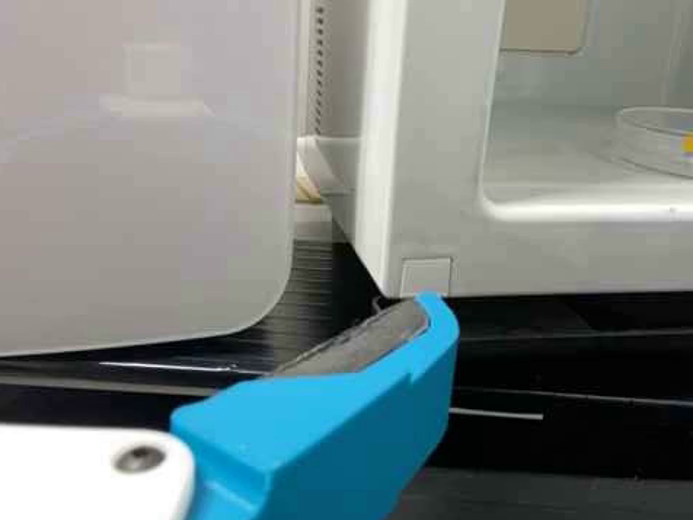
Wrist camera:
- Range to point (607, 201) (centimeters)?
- 25.7 centimeters
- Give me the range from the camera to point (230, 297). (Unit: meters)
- 0.274 meters
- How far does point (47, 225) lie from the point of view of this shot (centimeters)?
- 25.2 centimeters
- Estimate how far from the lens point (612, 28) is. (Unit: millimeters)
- 483 millimeters
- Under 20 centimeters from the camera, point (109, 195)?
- nope
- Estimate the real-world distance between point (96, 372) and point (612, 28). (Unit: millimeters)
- 425 millimeters
